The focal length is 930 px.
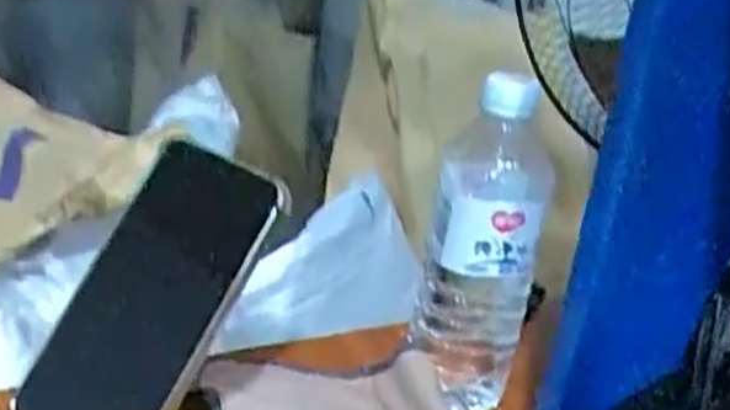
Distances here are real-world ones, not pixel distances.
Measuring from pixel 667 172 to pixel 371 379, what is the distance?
0.23 meters

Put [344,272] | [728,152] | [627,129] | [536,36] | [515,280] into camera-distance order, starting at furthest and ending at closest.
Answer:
1. [344,272]
2. [536,36]
3. [515,280]
4. [728,152]
5. [627,129]

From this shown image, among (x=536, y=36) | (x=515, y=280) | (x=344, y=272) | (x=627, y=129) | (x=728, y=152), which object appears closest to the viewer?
(x=627, y=129)

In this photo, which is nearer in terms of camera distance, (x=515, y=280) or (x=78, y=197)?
(x=515, y=280)

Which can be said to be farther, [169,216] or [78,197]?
[78,197]

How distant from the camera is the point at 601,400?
521 mm

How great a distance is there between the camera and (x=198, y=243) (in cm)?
48.4

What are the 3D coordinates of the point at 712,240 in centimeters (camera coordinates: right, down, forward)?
(19.5, 2.0, 52.6)

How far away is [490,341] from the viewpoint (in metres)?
0.57

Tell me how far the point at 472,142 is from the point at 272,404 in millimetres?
203

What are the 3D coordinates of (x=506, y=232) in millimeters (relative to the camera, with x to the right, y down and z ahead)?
(82, 16, 542)

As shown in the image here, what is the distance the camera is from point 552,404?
20.20 inches

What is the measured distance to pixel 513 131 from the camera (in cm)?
54.8

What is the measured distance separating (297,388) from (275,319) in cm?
28.3

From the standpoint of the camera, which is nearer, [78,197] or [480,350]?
[480,350]

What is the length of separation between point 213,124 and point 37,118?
36.6 cm

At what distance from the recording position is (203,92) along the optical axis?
1220 millimetres

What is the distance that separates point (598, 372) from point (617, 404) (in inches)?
1.29

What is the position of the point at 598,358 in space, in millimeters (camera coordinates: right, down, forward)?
(127, 84, 508)

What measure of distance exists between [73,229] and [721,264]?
54.3cm

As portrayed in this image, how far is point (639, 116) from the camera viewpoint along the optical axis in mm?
451

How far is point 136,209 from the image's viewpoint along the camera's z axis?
46.2 centimetres

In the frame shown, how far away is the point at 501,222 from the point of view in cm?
53.9
